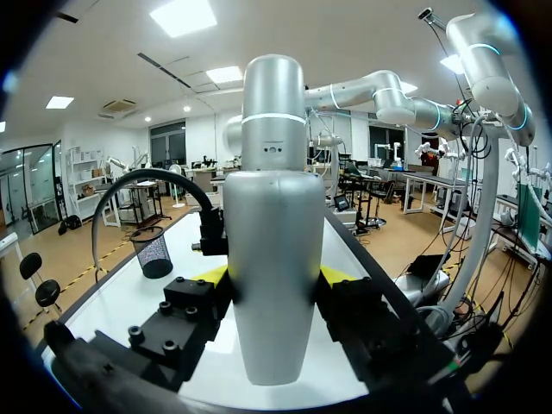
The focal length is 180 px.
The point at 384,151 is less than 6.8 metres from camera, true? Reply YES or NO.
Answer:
YES.
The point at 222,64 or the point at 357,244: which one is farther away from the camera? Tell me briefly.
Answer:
It would be the point at 222,64.
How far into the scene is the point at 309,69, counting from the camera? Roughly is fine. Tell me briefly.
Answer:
The point at 309,69 sits about 2.7 metres away.
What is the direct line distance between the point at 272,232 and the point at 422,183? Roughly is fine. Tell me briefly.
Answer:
Around 6.7 metres.
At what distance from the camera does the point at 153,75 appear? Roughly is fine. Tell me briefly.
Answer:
The point at 153,75 sits about 2.0 metres away.
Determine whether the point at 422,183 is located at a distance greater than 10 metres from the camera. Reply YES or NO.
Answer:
NO.
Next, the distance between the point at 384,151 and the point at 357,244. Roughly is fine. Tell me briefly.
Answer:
It's about 5.7 metres.
